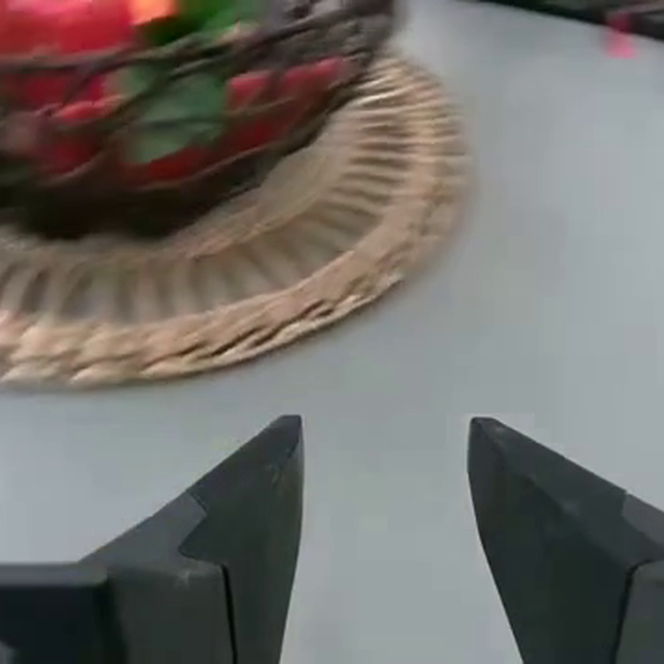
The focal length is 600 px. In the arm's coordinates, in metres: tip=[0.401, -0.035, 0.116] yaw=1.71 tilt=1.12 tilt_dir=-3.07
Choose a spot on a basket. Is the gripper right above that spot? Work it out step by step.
Basket: pixel (72, 130)
Where the gripper would land: (319, 635)
Gap right in the image ≈ -0.096 m
Gap up in the image ≈ 0.122 m
Image right, in the arm's axes = (cos(yaw), sin(yaw)) = (cos(1.71), sin(1.71)) = (-0.139, 0.990)
Image up, in the arm's axes = (-sin(yaw), cos(yaw)) = (-0.990, -0.139)
Move = gap right * image right + gap up * image up = -0.096 * (-0.139, 0.990) + 0.122 * (-0.990, -0.139) = (-0.107, -0.112) m
Goal = tip + move = (0.401, -0.035) + (-0.107, -0.112) = (0.294, -0.147) m
Distance to move = sqrt((-0.107)^2 + (-0.112)^2) = 0.155 m
Lined up (within 0.02 m)? 0.155 >= 0.02, so no
